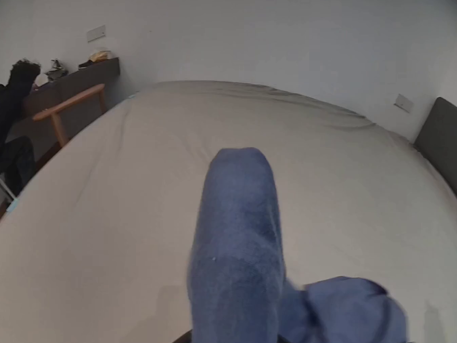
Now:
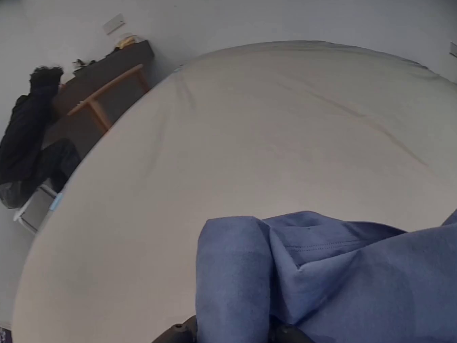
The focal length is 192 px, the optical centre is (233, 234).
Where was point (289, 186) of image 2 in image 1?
[134, 225]
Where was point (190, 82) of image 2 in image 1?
[126, 119]
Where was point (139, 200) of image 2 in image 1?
[63, 221]
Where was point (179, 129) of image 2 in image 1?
[98, 171]
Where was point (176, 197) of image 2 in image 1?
[81, 223]
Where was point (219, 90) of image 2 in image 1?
[137, 137]
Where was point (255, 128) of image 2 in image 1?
[136, 182]
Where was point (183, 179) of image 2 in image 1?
[87, 212]
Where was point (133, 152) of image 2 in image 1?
[67, 182]
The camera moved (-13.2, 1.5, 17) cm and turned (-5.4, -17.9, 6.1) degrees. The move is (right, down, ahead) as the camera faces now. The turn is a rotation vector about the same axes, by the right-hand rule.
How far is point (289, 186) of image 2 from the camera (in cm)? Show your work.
Same point in image 1: (134, 225)
Lens distortion: too large to triangulate
Depth ≈ 18.6 cm
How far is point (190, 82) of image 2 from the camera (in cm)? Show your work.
Same point in image 1: (126, 119)
Lens distortion: too large to triangulate
Depth ≈ 46.2 cm
